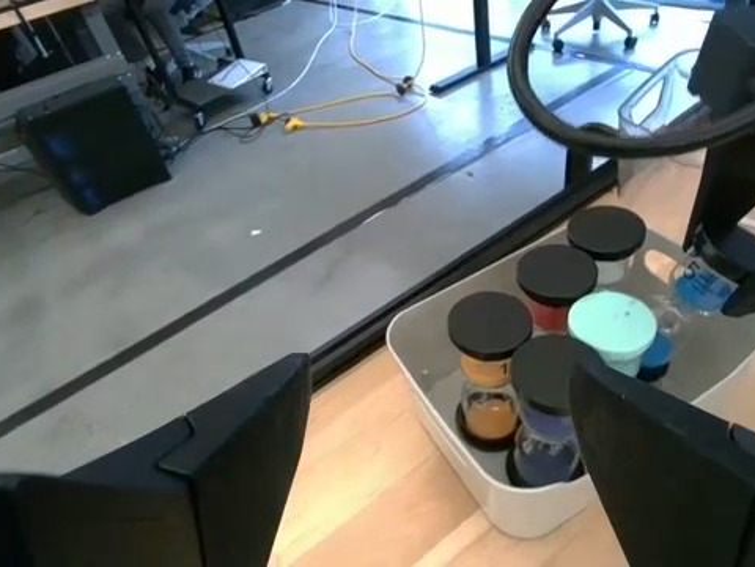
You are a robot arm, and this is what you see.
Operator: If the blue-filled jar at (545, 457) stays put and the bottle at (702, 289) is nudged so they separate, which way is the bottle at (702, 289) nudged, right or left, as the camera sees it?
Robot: Right.
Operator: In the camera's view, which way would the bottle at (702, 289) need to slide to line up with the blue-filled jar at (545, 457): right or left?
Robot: Left.
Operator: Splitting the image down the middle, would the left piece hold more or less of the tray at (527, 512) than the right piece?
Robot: Less.
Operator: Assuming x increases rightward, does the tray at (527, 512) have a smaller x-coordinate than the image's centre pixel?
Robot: No.
